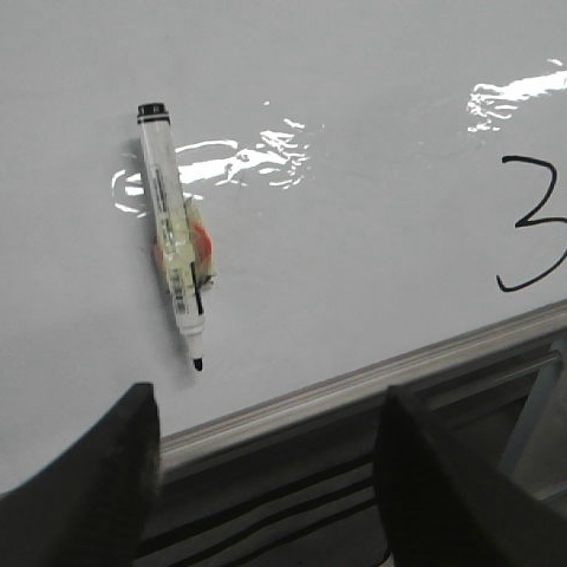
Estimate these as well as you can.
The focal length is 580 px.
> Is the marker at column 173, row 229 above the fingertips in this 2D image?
Yep.
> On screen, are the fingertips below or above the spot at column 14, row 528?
Above.
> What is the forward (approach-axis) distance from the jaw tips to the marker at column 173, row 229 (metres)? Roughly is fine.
Approximately 0.17 metres.
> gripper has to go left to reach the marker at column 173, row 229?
Yep.
